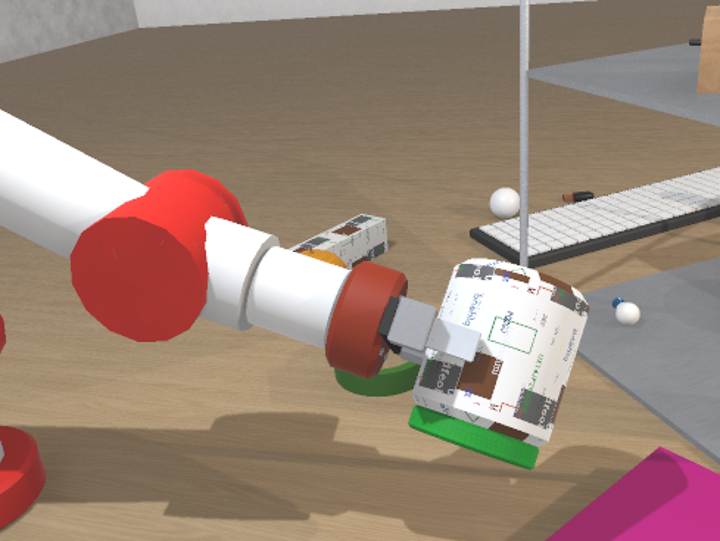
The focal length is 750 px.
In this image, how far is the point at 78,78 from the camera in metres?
2.675

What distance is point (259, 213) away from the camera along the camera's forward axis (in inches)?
46.64

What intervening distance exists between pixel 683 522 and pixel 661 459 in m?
0.064

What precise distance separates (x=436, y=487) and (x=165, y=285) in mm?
257

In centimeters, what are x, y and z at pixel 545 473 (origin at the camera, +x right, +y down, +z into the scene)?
(14.2, 15.6, 56.8)

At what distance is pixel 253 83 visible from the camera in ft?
7.437

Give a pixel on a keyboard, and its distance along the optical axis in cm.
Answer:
(626, 215), 98.5 cm

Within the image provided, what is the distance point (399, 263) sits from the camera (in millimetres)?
957

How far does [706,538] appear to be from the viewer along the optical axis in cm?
46.1

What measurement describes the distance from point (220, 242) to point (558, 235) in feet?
1.904

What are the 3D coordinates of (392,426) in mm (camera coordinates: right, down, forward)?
(28, 135, 642)

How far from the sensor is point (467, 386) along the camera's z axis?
0.431 m

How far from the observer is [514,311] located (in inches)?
17.09

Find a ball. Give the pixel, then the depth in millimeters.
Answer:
[505,202], 1039 millimeters

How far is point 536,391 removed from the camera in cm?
43.1
